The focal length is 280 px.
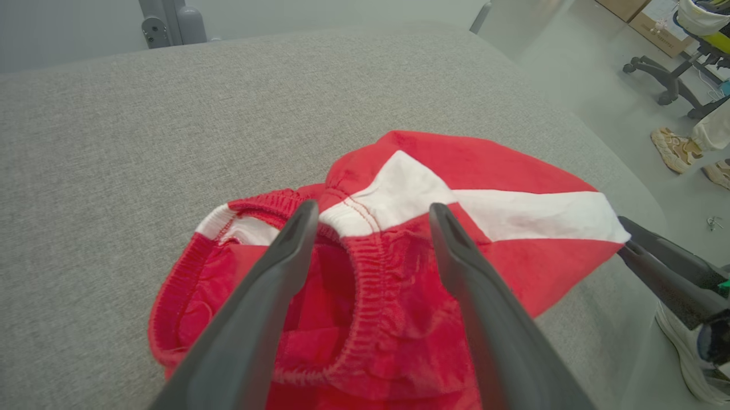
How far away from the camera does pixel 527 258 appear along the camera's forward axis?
0.524 feet

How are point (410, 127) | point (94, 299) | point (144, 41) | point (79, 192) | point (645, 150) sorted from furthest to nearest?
point (645, 150), point (144, 41), point (410, 127), point (79, 192), point (94, 299)

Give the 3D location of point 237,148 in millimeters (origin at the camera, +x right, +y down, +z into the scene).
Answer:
(-90, -33, 196)

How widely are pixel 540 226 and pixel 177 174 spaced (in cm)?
22.9

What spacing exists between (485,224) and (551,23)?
98.72 inches

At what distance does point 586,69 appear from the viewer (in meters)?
1.634

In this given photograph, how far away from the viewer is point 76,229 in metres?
0.141

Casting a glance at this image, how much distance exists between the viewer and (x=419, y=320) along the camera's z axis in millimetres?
108

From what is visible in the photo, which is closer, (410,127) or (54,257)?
(54,257)

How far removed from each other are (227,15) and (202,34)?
62 millimetres

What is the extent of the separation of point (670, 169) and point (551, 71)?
741 mm

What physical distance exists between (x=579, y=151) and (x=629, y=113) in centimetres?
165.7

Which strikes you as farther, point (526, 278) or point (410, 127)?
point (410, 127)

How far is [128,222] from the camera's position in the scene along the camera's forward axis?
15.1 centimetres

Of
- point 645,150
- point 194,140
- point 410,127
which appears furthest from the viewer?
point 645,150

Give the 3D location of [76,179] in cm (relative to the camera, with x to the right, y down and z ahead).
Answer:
(-16.9, -1.0, 15.5)

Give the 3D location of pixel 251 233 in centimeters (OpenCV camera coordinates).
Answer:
(-6.2, 2.1, 15.3)

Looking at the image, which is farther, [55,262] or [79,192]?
[79,192]

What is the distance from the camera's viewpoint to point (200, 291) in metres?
0.138

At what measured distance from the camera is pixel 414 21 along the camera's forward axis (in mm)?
438

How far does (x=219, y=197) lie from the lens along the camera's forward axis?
17.3cm

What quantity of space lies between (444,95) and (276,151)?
0.206m

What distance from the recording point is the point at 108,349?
0.120 metres
